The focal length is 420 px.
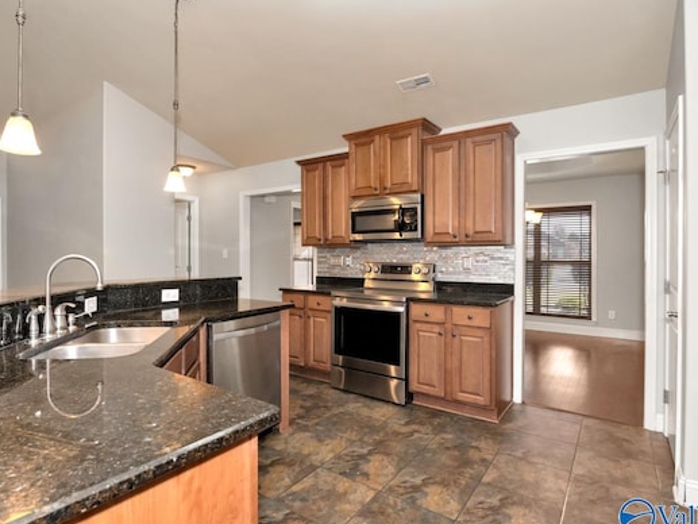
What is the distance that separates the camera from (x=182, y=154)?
4.70 meters

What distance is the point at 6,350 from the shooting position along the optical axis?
154cm

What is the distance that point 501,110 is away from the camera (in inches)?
139

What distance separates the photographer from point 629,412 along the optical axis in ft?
11.1

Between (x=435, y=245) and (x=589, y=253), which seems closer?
(x=435, y=245)

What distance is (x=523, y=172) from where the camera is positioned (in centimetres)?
358

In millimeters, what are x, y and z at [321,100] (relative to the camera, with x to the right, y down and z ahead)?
(-247, -1445, 3756)

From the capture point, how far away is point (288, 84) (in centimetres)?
361

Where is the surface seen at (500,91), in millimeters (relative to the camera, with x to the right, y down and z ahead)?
(1154, -1313, 3298)

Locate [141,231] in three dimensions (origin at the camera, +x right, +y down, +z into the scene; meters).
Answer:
(-2.16, -0.32, 4.25)

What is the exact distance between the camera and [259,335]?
268 cm

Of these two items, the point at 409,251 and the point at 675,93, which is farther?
the point at 409,251

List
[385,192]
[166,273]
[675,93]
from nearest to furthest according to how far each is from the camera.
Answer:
[675,93]
[385,192]
[166,273]

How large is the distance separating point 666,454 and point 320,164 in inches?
138

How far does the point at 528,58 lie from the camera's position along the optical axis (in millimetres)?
2939

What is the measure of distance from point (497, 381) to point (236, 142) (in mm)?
3621

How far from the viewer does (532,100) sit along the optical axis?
3.36 metres

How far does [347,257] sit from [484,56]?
91.2 inches

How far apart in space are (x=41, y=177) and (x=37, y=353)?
13.6 ft

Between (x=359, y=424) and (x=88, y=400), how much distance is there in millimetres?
2307

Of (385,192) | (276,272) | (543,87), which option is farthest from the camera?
(276,272)

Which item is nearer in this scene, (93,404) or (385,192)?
(93,404)

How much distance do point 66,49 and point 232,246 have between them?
105 inches
